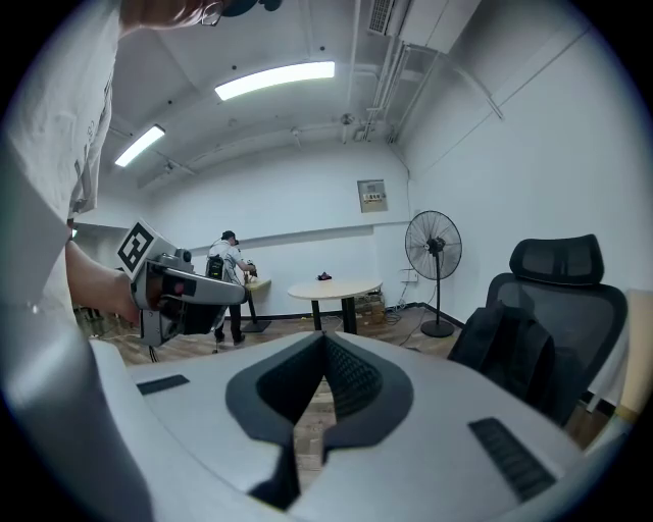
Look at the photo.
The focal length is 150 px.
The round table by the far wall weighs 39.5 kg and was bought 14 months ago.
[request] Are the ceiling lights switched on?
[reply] Yes, the ceiling lights are glowing brightly.
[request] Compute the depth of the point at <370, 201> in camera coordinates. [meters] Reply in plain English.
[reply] That's 2.36 metres.
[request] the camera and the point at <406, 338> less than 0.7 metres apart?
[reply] No
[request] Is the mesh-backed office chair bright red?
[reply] No, the office chair is black.
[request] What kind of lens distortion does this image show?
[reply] Wide-angle fisheye distortion
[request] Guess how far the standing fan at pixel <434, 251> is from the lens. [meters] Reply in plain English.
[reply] Looks like 1.53 metres.
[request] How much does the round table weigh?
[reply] 39.5 kg
